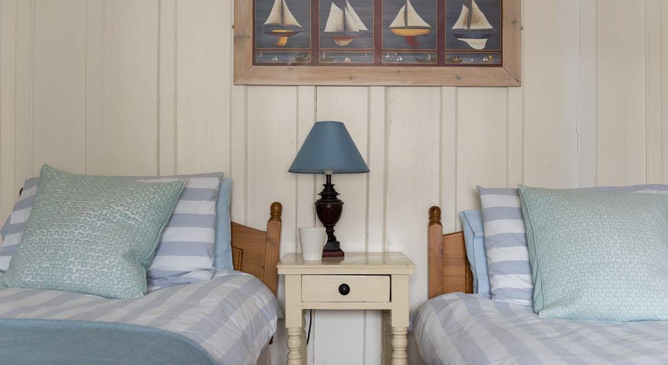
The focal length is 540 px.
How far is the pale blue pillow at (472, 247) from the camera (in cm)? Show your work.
Edge pixels: (469, 210), (484, 294)
Actual span ≈ 31.0 cm
Apparent span = √((484 − 469)² + (294 − 210)²) = 85 px
Distance from the camera = focal length × actual span / apparent span = 540 × 31.0 / 85 = 196.9 cm
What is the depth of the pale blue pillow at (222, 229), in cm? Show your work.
Edge pixels: (223, 178), (223, 269)
Actual span ≈ 33.7 cm
Apparent span = 269 − 178 = 91 px
Distance from the camera = focal length × actual span / apparent span = 540 × 33.7 / 91 = 200.0 cm
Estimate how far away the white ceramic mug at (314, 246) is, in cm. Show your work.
Edge pixels: (313, 227), (313, 261)
Actual span ≈ 12.0 cm
Apparent span = 261 − 227 = 34 px
Distance from the camera = focal length × actual span / apparent span = 540 × 12.0 / 34 = 190.6 cm
